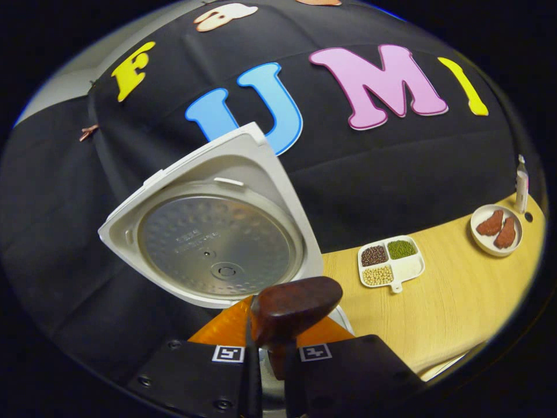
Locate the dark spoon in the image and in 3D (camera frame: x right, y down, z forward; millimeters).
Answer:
(296, 307), at (8, 45, 64)

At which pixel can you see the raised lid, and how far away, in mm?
[221, 244], 190 mm

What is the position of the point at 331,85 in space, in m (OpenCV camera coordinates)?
(0.148, -0.381, 0.382)

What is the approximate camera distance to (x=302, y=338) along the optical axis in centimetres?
7.9

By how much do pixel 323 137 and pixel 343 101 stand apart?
0.14 m

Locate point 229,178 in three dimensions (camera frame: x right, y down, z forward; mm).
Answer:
(-41, -29, 150)

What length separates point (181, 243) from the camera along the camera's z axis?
0.18 m

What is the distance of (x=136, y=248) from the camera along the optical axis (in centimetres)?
17.7

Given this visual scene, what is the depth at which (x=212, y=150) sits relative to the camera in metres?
0.13

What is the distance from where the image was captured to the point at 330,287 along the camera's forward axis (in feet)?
0.24

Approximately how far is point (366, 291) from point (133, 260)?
45.8 cm

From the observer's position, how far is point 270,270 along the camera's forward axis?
0.703 ft

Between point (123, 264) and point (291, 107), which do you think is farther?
point (123, 264)

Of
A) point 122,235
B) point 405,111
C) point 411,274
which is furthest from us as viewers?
point 405,111

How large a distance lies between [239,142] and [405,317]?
0.43m

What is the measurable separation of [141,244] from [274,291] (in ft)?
0.64

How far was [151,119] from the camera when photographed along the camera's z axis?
18.69 inches

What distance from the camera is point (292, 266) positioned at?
20.9 centimetres

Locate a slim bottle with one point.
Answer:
(522, 186)

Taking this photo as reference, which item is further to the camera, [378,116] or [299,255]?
[378,116]
